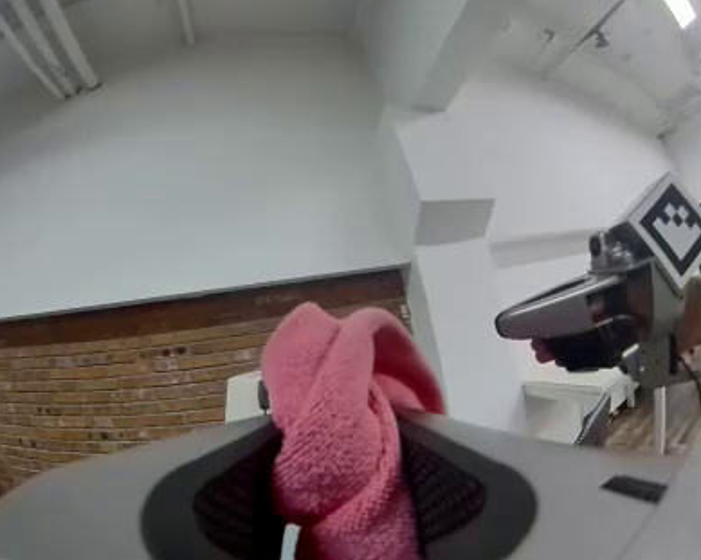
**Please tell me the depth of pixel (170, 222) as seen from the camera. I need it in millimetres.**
I'd say 979 mm.

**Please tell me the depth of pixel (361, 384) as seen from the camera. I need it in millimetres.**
I'd say 89 mm.

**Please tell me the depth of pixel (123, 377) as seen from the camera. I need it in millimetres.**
I'd say 914 mm.

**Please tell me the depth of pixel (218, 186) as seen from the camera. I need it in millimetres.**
I'd say 1063 mm.

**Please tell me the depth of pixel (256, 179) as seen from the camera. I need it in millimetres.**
I'd say 1112 mm.

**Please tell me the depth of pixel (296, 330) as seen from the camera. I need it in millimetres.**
I'd say 101 mm.

